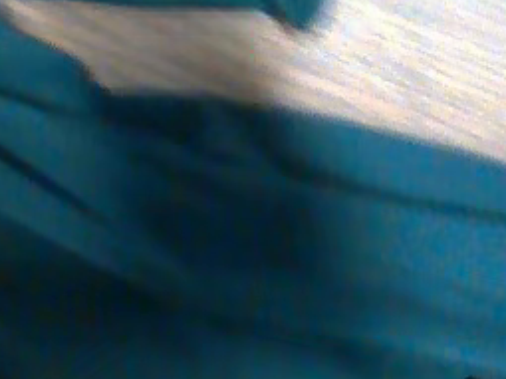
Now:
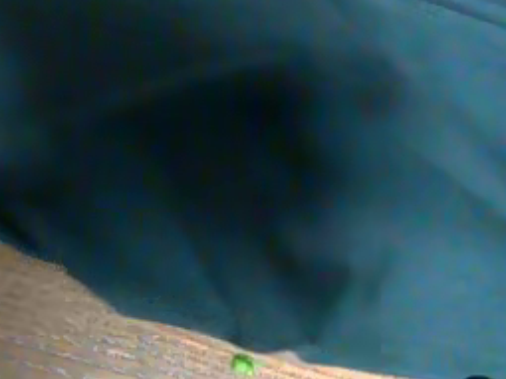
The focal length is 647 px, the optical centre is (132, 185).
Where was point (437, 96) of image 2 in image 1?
[470, 340]
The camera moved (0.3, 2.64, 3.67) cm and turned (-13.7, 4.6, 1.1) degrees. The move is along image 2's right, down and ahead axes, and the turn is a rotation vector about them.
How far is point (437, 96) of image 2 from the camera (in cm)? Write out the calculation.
Same point in image 1: (470, 340)
Lens distortion: small
Corrected for the turn = (470, 340) rotated by (13.7, -4.6, -1.1) degrees = (400, 174)
Parallax in y = 174 - 96 = 78 px
Pixels from centre = 174 - 185 = -11 px
Depth = (focal length × move down - pixels from centre × move ahead) / parallax = (647 × 2.64 - (-11) × 3.67) / 78 = (1708.08 - (-40.37)) / 78 = 1748.45 / 78 = 22.4 cm
